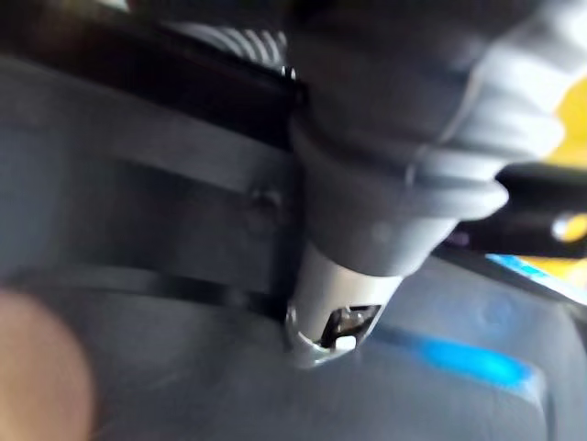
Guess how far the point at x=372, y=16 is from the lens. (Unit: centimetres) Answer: Around 4 centimetres.
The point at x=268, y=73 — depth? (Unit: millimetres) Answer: Estimated at 93 millimetres.
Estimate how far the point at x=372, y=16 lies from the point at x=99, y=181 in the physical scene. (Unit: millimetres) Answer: Around 116 millimetres, point to point.
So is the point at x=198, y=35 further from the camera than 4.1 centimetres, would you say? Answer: yes
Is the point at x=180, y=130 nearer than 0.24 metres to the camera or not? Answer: yes
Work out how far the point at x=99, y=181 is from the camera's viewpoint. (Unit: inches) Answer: About 4 inches from the camera.
